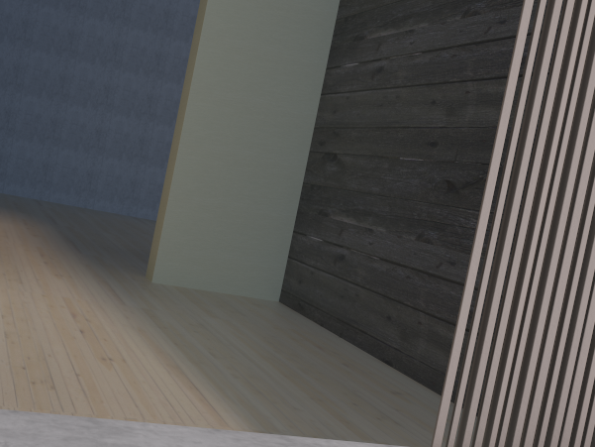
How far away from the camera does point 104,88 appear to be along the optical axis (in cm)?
999

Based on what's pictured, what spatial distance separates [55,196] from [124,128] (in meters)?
1.10

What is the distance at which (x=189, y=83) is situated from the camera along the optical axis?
16.6 ft

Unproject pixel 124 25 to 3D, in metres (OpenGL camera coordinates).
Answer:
(-1.97, 2.26, -9.99)

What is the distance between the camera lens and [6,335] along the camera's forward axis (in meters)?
3.03

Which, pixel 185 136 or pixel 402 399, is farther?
pixel 185 136

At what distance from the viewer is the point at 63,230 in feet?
23.1

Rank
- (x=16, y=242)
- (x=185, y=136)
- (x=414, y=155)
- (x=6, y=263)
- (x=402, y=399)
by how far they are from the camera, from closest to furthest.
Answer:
(x=402, y=399), (x=414, y=155), (x=6, y=263), (x=185, y=136), (x=16, y=242)

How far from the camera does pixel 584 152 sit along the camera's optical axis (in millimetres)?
1758

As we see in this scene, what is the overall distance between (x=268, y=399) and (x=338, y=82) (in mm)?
2627

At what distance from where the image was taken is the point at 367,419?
113 inches

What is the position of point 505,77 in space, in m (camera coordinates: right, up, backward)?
(0.82, 0.58, -3.46)

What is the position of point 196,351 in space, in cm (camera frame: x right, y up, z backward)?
(-39, -49, -340)

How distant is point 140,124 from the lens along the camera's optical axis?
33.4 feet

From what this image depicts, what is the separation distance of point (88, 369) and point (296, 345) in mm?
1353

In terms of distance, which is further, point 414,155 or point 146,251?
point 146,251

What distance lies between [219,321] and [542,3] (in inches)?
110

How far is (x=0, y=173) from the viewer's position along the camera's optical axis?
9705 mm

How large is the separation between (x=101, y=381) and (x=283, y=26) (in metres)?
3.03

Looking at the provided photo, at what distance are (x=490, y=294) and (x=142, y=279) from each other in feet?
11.8

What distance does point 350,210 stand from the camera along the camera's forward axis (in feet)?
15.1

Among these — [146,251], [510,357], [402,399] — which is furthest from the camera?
[146,251]

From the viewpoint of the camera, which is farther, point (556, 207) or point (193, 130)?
point (193, 130)
